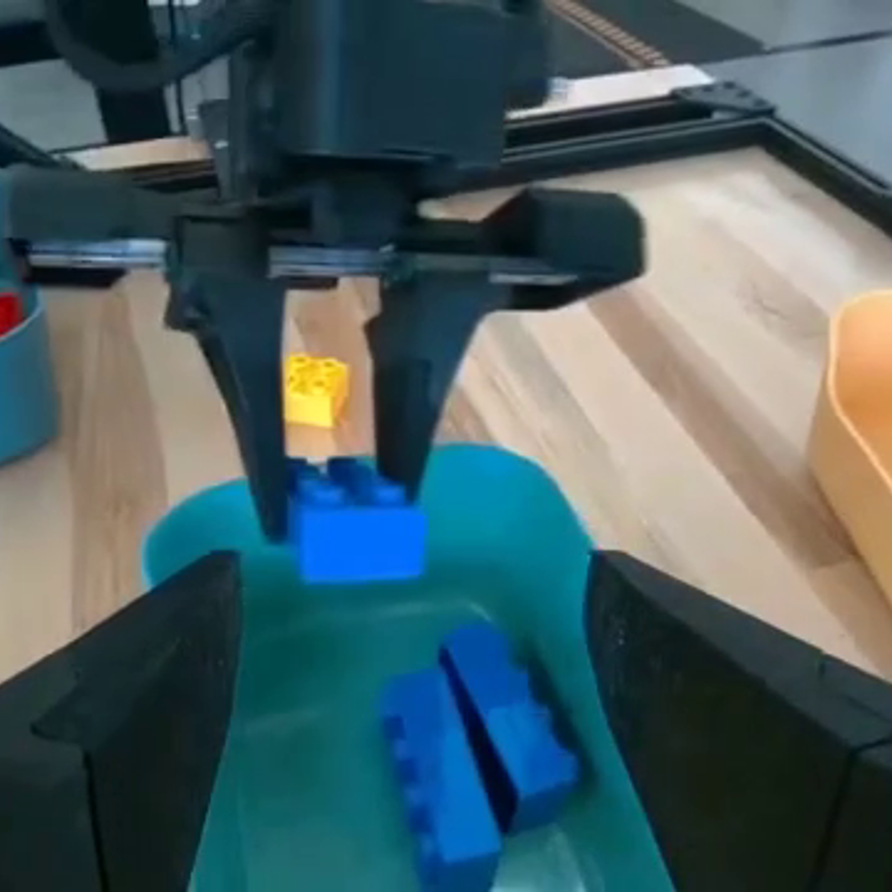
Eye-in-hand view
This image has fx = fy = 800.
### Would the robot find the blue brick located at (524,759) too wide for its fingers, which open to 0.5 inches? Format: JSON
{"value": true}

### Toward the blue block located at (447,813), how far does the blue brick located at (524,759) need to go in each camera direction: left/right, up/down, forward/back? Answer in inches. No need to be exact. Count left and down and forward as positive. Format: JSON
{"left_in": 1, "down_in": 0, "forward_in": 0}

